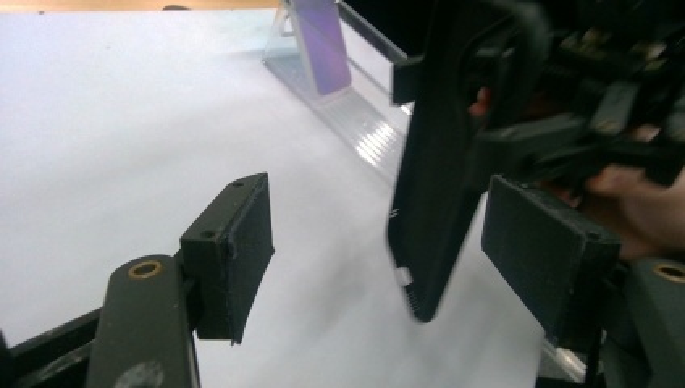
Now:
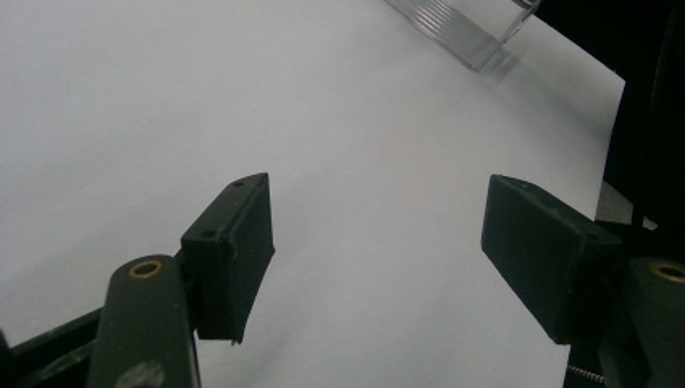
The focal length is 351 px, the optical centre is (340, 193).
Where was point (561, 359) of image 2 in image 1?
out of view
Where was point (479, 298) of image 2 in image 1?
out of view
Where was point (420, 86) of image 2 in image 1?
[363, 237]
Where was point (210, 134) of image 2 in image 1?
hidden
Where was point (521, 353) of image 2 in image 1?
out of view
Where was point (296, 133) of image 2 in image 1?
hidden
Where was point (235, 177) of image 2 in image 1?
hidden
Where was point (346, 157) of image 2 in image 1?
[264, 336]
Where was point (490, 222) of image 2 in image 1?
on the gripper
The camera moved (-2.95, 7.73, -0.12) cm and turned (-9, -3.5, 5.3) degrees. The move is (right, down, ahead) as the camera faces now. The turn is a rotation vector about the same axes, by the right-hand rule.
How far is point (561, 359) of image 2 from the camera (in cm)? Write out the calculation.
Same point in image 1: out of view, so can't triangulate
Depth ≈ 19.8 cm
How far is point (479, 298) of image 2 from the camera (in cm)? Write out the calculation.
Same point in image 1: out of view, so can't triangulate
Depth ≈ 20.1 cm
